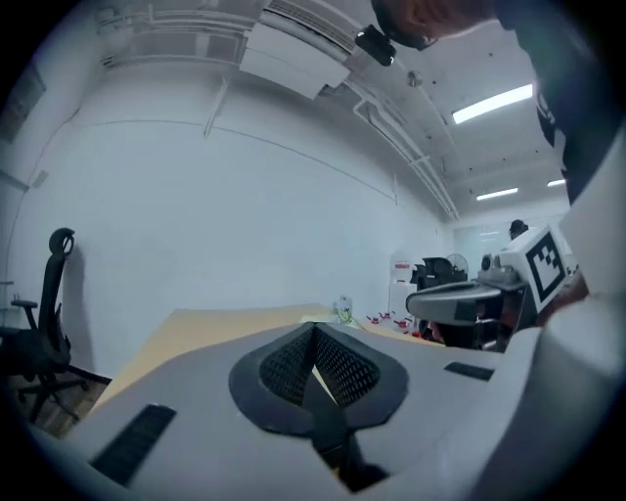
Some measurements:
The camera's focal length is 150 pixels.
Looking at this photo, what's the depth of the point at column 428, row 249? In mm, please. Approx. 2730 mm.
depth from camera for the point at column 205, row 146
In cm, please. Approx. 82.2 cm.
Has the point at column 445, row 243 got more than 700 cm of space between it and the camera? Nope.
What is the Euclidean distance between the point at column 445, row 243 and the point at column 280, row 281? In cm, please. Approx. 499.6 cm.
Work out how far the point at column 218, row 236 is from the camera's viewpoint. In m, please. Approx. 0.871 m.
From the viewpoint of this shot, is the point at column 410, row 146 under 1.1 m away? Nope.
